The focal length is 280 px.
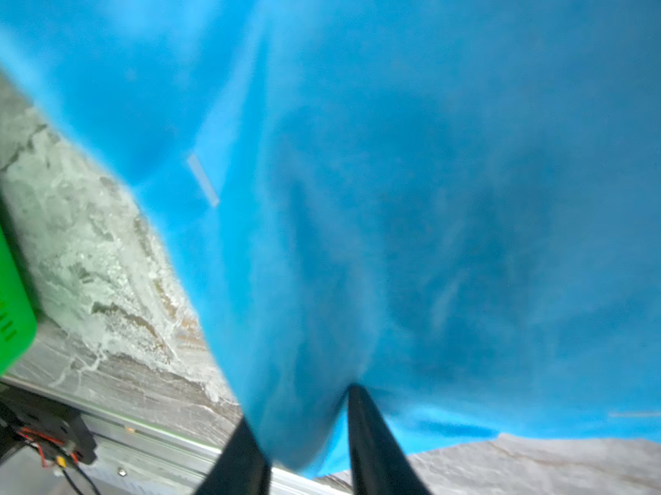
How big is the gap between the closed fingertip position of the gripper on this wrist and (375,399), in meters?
0.024

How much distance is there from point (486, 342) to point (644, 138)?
0.215 ft

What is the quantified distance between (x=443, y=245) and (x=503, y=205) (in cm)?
1.9

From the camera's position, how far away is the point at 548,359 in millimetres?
97

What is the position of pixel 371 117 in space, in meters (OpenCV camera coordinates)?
(0.010, -0.032, 0.074)

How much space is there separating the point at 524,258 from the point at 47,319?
252 mm

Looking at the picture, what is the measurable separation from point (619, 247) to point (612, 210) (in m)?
0.011

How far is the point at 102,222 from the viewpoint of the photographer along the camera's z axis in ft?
0.393

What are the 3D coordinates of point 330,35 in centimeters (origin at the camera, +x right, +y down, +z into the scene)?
(0.0, -4.6, 6.5)

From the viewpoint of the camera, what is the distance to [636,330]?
8.5 cm

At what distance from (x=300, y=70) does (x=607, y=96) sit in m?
0.070

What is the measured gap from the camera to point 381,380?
0.345 ft

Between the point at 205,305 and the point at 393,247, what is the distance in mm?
80

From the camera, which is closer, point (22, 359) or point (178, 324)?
point (178, 324)

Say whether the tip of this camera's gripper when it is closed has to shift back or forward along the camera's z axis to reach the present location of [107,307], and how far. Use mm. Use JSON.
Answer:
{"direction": "forward", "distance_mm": 52}

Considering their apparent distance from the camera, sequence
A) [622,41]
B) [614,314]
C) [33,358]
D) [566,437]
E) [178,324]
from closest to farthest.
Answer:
1. [622,41]
2. [614,314]
3. [566,437]
4. [178,324]
5. [33,358]

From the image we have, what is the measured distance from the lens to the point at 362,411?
85 millimetres

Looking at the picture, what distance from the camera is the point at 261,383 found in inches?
3.79

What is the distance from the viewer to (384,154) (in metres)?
0.078

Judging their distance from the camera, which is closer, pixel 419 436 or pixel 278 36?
pixel 278 36

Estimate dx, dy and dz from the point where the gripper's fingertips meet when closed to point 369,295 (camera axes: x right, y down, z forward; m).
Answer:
(0.017, -0.034, 0.003)

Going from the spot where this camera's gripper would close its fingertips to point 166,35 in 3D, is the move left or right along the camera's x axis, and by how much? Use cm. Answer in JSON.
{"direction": "left", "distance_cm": 3.7}

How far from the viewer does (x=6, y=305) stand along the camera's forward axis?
13.9 centimetres

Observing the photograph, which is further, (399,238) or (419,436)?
(419,436)

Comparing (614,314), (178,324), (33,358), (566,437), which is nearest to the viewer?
(614,314)

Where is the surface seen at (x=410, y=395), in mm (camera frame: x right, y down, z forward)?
(30, 52, 107)

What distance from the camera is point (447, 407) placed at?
0.356 ft
